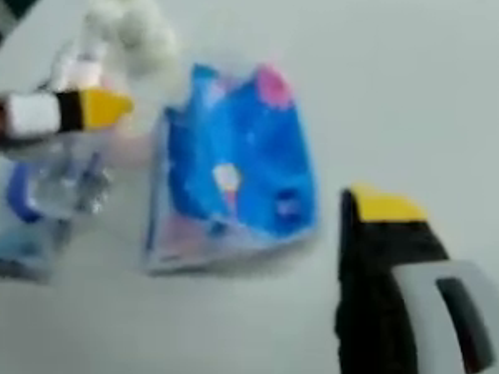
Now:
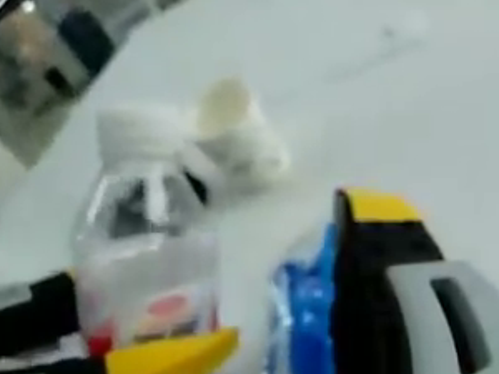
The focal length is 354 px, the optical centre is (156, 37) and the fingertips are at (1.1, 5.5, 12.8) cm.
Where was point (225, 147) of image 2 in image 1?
[115, 27]
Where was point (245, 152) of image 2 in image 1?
[134, 29]
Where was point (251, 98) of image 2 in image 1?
out of view
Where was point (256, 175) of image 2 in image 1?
[145, 52]
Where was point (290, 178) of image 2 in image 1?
[176, 58]
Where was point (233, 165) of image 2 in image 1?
[124, 43]
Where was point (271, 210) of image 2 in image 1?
[158, 82]
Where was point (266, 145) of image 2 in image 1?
[153, 24]
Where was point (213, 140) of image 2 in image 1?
[107, 17]
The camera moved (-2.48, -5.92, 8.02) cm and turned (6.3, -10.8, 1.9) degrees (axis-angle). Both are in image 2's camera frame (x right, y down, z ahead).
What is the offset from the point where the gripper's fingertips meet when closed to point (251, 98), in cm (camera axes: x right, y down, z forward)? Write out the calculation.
Match in image 1: out of view, so can't triangulate
Depth by eye ≈ 25.7 cm
Right of the camera ≈ 7.2 cm
Down from the camera ≈ 4.6 cm
Offset = (right, down, depth) - fingertips = (7.2, 4.6, 25.7) - (1.1, 5.5, 12.8) = (6.1, -0.9, 12.9) cm
Between the fingers? no
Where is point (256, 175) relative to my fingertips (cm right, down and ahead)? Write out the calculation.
Match in image 1: (145, 52)
Lens distortion: too large to triangulate
Depth by eye ≈ 26.6 cm
Right of the camera ≈ 8.2 cm
Down from the camera ≈ 11.3 cm
Offset = (right, down, depth) - fingertips = (8.2, 11.3, 26.6) - (1.1, 5.5, 12.8) = (7.1, 5.8, 13.8) cm
Between the fingers? no
